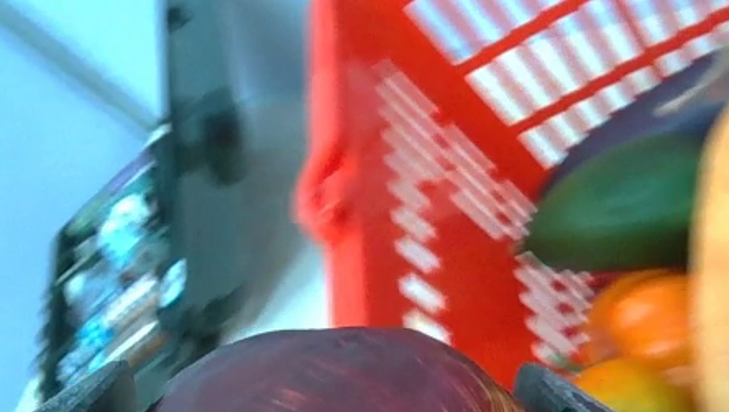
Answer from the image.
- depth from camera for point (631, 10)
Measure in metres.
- 0.347 metres.
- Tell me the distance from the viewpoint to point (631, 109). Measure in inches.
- 13.5 inches.
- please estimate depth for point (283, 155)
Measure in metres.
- 0.758 metres.
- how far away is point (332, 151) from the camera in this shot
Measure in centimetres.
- 26.9 centimetres.
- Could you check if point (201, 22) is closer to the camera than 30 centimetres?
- No.
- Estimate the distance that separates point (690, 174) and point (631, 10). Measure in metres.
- 0.092 metres.
